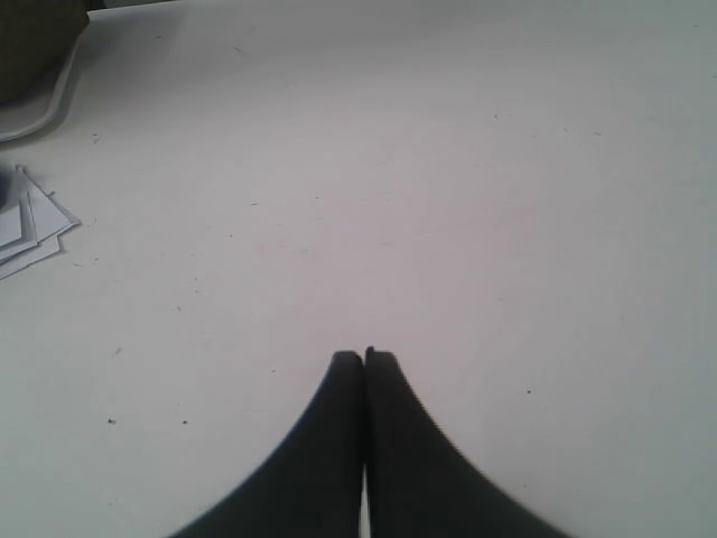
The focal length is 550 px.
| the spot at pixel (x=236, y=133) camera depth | 43.8 centimeters. |
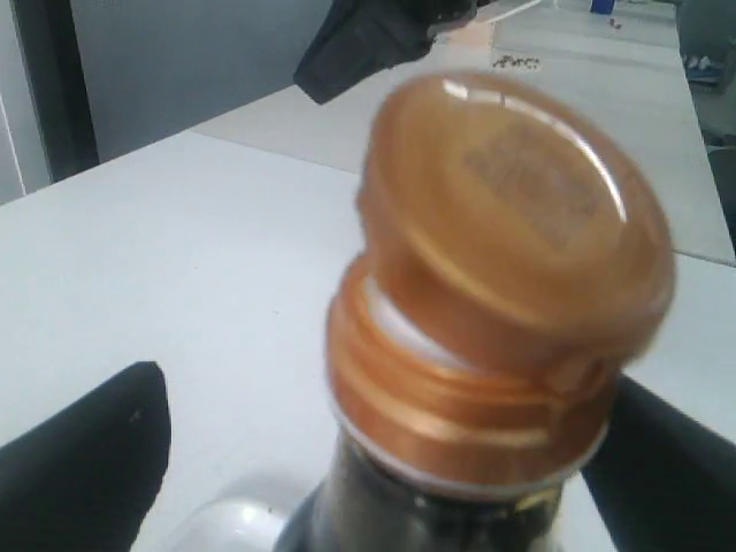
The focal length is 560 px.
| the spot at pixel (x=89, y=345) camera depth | 39.4 centimeters. |
